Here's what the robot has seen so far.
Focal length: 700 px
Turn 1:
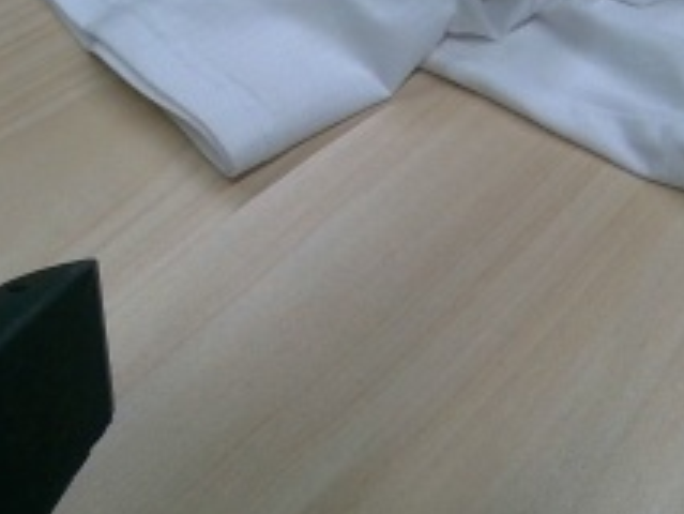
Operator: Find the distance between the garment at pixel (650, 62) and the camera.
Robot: 8.0 inches
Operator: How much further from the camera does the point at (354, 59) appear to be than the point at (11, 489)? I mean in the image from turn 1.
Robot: 5.1 inches
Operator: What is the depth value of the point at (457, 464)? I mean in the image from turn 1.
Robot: 5.8 inches
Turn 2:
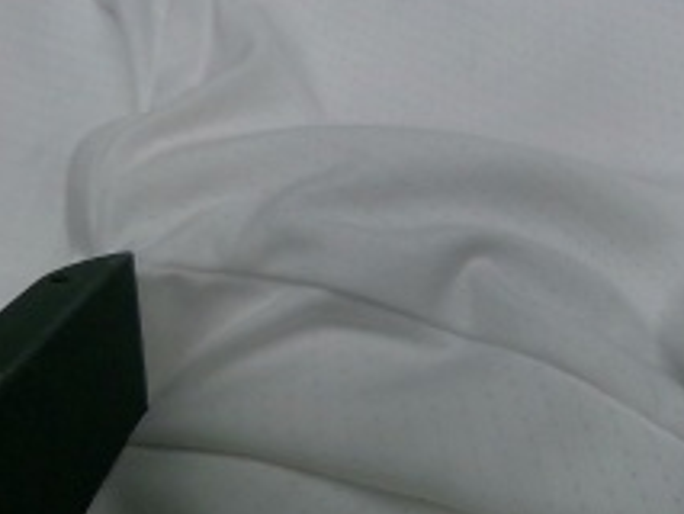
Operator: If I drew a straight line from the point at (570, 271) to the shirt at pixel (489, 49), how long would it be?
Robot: 2.1 inches
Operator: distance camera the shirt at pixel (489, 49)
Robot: 5.4 inches
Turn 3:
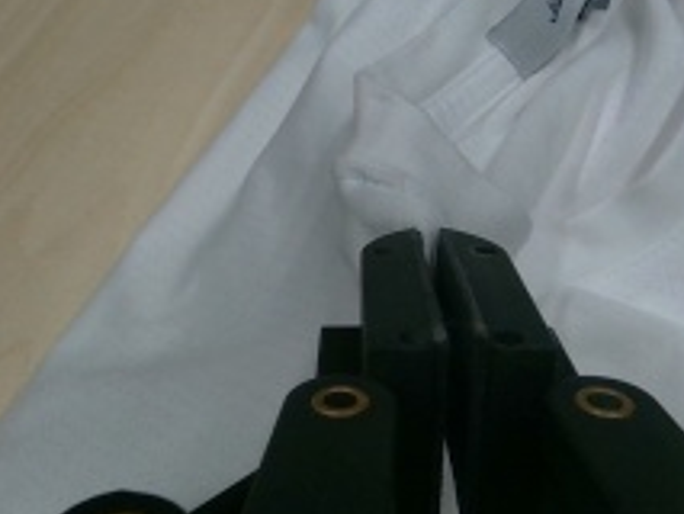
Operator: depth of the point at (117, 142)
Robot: 7.4 inches
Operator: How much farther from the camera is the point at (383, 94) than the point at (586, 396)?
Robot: 3.6 inches
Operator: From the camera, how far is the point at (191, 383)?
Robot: 6.1 inches
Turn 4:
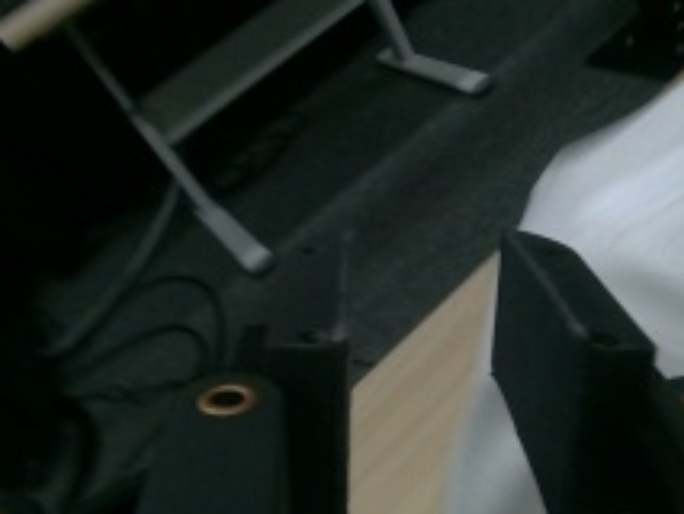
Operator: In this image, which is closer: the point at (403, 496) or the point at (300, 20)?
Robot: the point at (403, 496)
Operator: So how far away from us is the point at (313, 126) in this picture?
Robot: 86.3 inches
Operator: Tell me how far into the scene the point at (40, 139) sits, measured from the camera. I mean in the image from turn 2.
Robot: 5.3 inches
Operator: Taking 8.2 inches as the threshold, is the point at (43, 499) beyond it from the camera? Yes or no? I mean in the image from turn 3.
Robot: no
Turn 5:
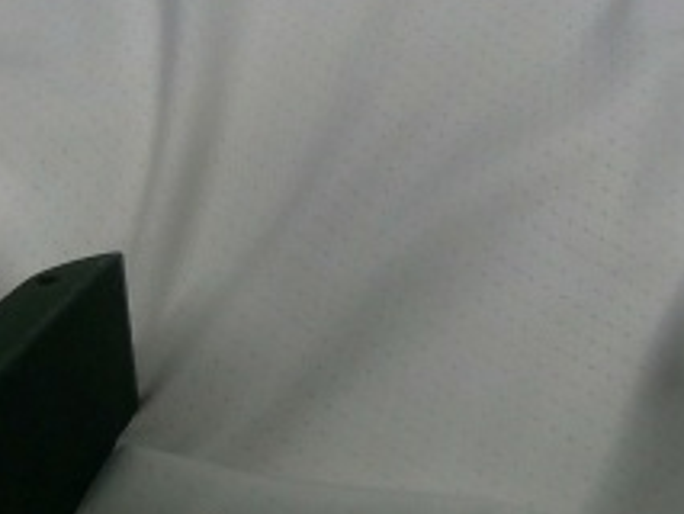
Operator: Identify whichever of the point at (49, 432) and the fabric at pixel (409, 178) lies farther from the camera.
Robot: the fabric at pixel (409, 178)
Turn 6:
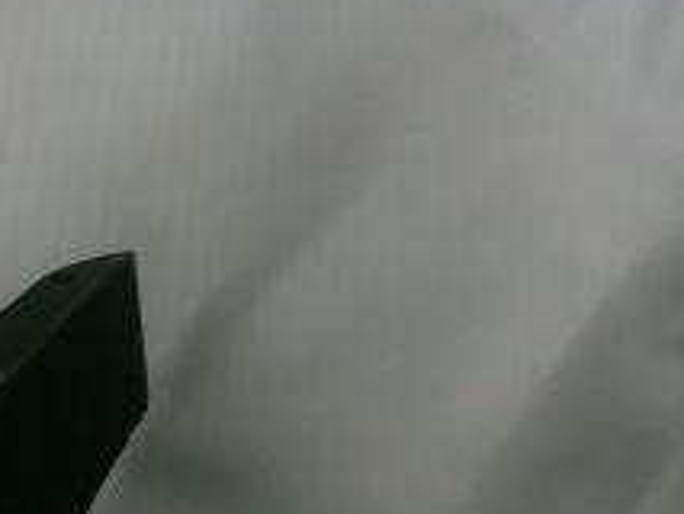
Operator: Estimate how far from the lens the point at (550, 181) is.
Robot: 4.9 inches
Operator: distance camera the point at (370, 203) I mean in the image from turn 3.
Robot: 5.6 inches
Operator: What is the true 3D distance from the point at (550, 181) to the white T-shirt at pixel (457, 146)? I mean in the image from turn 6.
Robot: 0.7 inches
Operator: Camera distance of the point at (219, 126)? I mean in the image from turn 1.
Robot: 7.1 inches
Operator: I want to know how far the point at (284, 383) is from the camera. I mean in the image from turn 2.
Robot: 3.9 inches
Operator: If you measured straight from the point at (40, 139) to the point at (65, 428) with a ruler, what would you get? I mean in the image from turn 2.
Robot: 2.9 inches
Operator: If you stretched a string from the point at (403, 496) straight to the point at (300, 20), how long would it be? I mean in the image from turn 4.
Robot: 80.7 inches
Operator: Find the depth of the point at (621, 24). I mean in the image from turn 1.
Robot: 8.3 inches
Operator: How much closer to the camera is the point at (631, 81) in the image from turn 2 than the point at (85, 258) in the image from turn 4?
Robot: 85.3 inches
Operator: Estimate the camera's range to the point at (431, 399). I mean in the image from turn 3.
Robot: 3.2 inches
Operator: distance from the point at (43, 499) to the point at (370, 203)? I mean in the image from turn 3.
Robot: 3.5 inches
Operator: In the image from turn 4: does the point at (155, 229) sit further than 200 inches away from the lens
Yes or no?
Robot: no
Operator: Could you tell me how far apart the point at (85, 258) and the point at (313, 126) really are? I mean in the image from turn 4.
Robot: 33.8 inches
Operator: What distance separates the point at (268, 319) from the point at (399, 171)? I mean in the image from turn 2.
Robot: 1.3 inches
